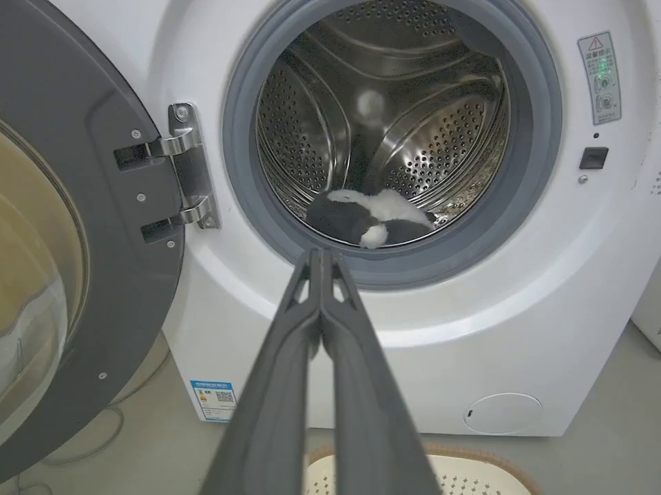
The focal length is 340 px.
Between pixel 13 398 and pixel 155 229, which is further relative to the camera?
pixel 155 229

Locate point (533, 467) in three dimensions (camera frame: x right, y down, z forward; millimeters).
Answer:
(323, 351, 530)

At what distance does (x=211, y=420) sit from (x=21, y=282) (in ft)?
1.588

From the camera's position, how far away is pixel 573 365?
45.0 centimetres

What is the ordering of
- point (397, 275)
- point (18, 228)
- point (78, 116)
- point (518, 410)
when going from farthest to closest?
point (518, 410) → point (397, 275) → point (78, 116) → point (18, 228)

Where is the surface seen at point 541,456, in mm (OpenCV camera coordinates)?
(343, 341, 544)

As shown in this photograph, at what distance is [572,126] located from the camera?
31.5 centimetres

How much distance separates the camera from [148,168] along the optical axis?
1.000 feet

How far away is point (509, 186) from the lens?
1.222 ft

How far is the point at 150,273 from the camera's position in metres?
0.342

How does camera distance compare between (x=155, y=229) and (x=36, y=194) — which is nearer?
(x=36, y=194)

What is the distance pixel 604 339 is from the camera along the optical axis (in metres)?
0.423

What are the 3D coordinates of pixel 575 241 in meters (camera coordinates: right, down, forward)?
(0.274, -0.006, 0.374)

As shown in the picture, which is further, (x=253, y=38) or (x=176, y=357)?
(x=176, y=357)

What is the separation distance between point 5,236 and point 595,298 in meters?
0.549

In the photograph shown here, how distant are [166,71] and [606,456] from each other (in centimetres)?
82.4

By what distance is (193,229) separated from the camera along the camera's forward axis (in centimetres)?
40.4

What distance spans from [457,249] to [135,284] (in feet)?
1.173

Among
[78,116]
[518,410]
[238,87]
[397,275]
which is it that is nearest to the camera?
[78,116]

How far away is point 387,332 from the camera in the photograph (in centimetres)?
46.5

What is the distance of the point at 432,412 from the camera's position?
0.527 metres

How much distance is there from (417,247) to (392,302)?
0.085m

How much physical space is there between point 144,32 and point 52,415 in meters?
0.377
